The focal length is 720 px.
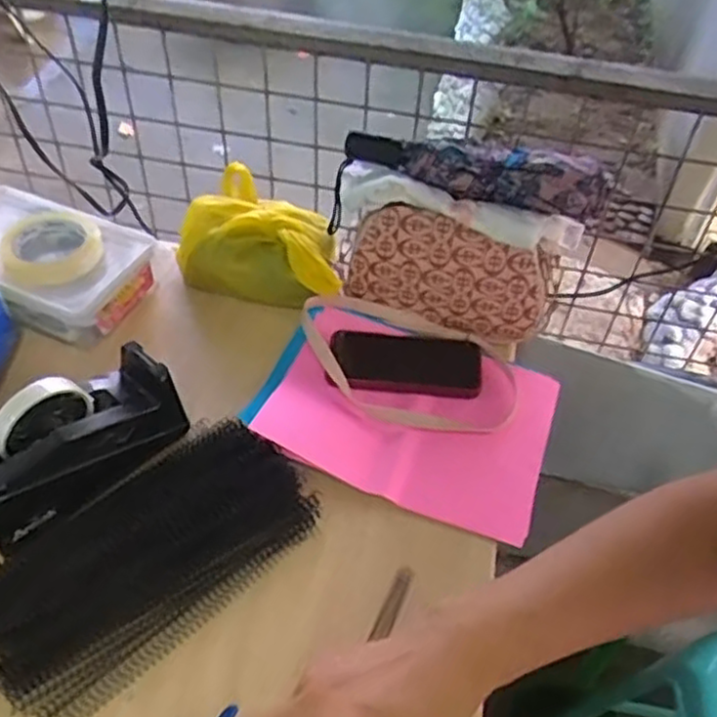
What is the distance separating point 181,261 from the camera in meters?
0.885

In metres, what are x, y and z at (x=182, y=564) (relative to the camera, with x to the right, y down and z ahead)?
(-0.154, 0.180, 0.632)

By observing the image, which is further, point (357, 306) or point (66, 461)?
point (357, 306)

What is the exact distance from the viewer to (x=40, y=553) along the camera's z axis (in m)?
0.611

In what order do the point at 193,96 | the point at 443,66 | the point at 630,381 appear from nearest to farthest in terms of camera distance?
the point at 443,66, the point at 193,96, the point at 630,381

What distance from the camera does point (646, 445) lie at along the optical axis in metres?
1.027

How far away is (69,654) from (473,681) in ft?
1.223

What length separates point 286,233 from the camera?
2.696 feet

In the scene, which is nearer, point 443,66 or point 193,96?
point 443,66

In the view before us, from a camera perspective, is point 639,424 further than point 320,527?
Yes

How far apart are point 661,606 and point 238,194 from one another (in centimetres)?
67.4

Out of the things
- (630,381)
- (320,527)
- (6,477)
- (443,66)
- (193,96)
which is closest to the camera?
(6,477)

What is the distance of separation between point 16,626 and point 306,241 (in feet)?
1.553

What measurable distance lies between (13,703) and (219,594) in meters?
0.170

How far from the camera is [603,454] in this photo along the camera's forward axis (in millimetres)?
1076

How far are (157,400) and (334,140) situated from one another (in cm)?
35.8

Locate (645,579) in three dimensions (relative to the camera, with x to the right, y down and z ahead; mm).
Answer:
(156, 120, 392)

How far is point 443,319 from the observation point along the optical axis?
0.854 meters

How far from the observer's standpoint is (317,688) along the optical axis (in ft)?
1.113

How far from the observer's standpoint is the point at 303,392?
2.487 ft

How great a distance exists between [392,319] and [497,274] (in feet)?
0.452

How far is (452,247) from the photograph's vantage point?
2.577ft

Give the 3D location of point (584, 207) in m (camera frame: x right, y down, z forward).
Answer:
(0.233, -0.156, 0.745)
